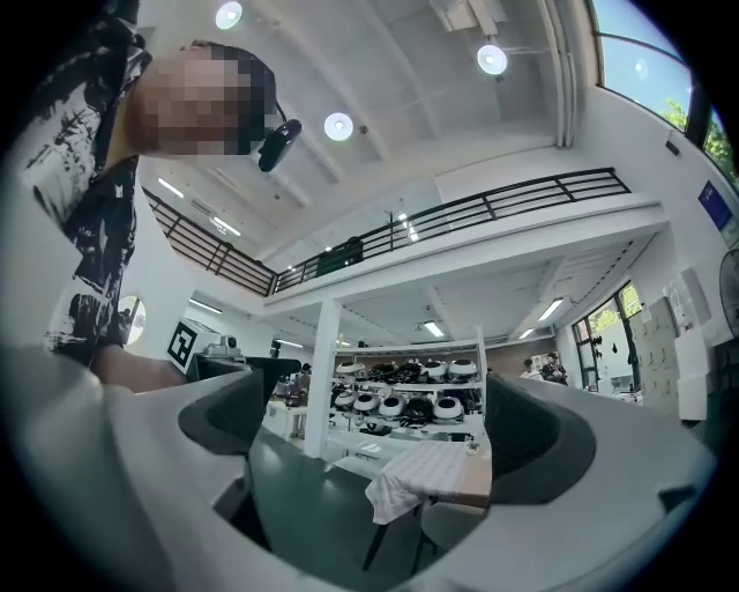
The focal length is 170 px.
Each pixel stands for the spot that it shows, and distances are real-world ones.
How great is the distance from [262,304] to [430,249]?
4.292 metres

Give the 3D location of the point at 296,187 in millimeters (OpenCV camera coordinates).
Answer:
(-2324, -3349, 4902)

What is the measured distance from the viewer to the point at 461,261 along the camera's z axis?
6.280ft

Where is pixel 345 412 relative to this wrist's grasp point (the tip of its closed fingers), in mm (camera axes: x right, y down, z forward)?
(-294, 1539, 1935)

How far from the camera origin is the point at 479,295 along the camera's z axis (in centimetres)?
298.8

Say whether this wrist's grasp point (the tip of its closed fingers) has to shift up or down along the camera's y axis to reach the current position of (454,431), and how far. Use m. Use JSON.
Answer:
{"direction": "down", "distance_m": 1.298}

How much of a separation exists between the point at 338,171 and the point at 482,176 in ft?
12.488

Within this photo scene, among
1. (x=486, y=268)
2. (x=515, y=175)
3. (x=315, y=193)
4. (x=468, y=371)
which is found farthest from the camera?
(x=315, y=193)

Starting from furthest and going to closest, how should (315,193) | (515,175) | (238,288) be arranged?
1. (315,193)
2. (238,288)
3. (515,175)

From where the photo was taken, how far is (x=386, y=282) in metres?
2.401

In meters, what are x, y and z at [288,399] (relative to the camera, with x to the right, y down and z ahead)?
(-1.589, 2.124, 2.960)

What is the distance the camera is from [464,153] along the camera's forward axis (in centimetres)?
291.3

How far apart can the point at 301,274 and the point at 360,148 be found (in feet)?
12.534

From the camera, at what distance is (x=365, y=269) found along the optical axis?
2.591 metres

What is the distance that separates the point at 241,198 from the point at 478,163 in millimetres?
7253

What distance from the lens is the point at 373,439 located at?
2.078m

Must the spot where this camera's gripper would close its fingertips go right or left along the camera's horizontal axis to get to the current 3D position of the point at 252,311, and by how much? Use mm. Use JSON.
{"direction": "left", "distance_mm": 2947}

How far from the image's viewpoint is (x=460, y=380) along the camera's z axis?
4.842ft

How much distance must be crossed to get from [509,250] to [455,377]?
1509 millimetres

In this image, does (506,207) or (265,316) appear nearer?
(506,207)

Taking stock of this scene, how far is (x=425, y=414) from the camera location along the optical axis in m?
1.570

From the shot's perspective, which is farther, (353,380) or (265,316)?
(265,316)

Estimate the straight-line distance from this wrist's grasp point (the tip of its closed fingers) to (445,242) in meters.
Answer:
2.256

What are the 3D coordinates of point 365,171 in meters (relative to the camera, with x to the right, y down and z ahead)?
(-0.088, -3.466, 4.455)

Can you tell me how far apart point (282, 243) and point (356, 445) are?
19.589 ft

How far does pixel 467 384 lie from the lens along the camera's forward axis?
143.3 cm

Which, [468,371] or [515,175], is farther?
[515,175]
